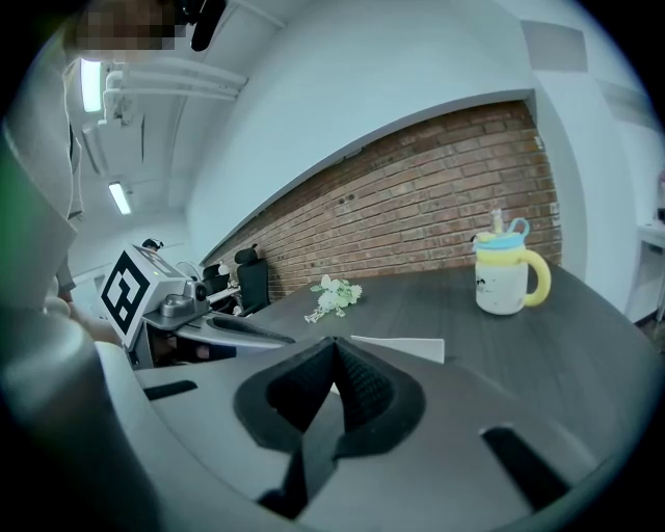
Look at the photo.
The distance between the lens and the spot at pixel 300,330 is 0.448 meters.
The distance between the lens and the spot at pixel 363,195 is 0.821 meters.
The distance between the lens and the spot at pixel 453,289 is 0.398 meters.
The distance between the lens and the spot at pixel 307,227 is 1.105 meters.
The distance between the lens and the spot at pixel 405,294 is 0.478 meters.
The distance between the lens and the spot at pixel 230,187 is 1.370 meters.
